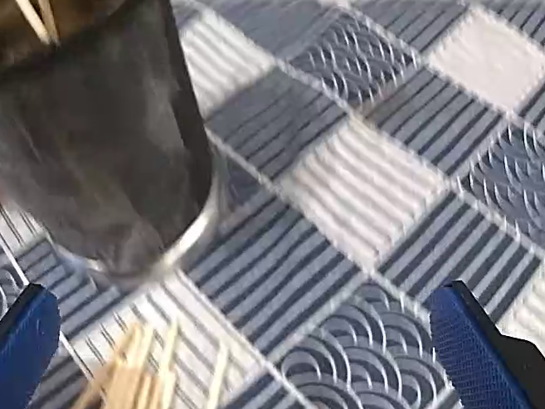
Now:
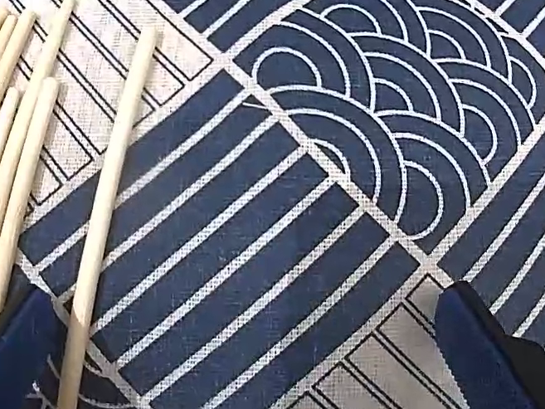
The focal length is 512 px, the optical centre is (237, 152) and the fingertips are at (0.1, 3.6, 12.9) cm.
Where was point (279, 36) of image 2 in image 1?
[298, 350]
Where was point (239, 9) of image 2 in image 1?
[274, 329]
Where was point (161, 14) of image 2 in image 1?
[229, 332]
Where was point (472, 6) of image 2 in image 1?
[416, 315]
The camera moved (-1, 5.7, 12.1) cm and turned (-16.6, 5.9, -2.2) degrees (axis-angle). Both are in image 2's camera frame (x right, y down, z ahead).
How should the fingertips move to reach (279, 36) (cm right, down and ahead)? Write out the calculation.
Match in image 1: (298, 350)
Lens distortion: too large to triangulate
Depth by eye ≈ 14.1 cm
Right of the camera = (x - centre x) × depth / focal length = (279 - 237) × 14.1 / 512 = 1.2 cm
Down from the camera = (y - centre y) × depth / focal length = (36 - 152) × 14.1 / 512 = -3.2 cm
From the fingertips = (right, down, depth) - fingertips = (1.2, -3.2, 14.1) - (0.1, 3.6, 12.9) = (1.1, -6.8, 1.2) cm
Between the fingers? no
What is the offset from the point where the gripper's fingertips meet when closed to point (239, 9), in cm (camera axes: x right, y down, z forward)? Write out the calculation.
Match in image 1: (274, 329)
Lens distortion: too large to triangulate
Depth by eye ≈ 14.4 cm
Right of the camera = (x - centre x) × depth / focal length = (239 - 237) × 14.4 / 512 = 0.1 cm
Down from the camera = (y - centre y) × depth / focal length = (9 - 152) × 14.4 / 512 = -4.0 cm
From the fingertips = (right, down, depth) - fingertips = (0.1, -4.0, 14.4) - (0.1, 3.6, 12.9) = (0.0, -7.6, 1.5) cm
Between the fingers? no
